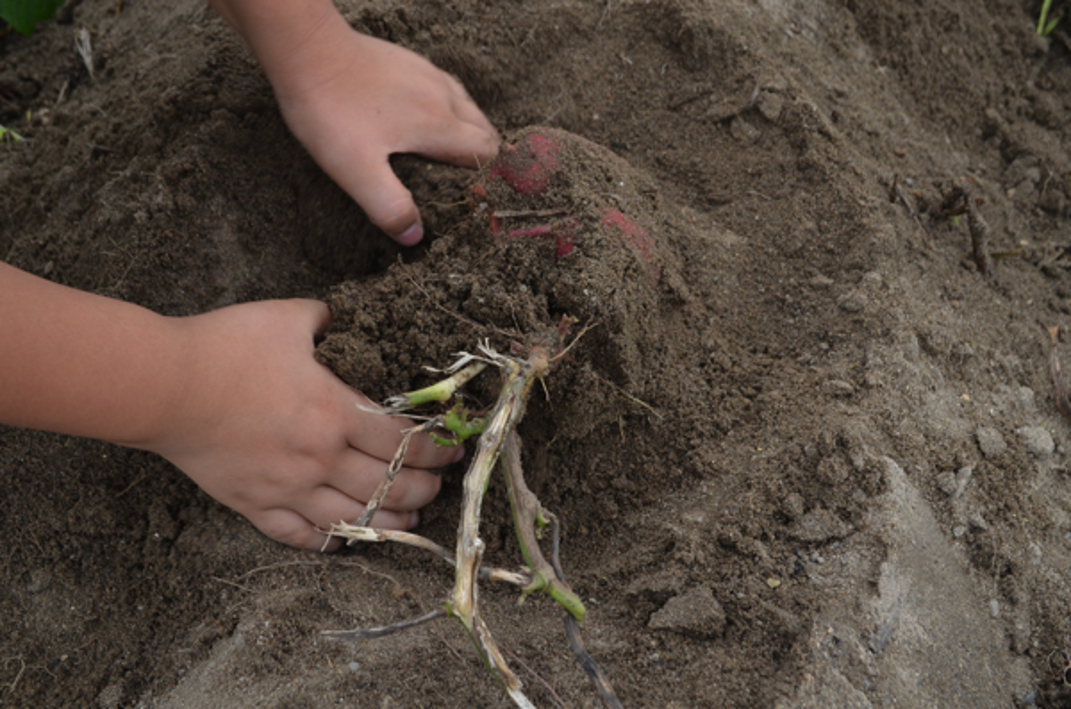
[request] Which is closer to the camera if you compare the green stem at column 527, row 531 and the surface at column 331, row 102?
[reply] The green stem at column 527, row 531.
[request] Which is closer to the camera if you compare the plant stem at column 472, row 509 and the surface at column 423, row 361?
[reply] The plant stem at column 472, row 509.
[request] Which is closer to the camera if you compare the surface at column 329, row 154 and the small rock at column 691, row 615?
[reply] The small rock at column 691, row 615.
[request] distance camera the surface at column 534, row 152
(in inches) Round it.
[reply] Approx. 21 inches.
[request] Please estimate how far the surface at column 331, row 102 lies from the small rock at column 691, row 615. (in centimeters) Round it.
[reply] Approx. 40 centimeters.
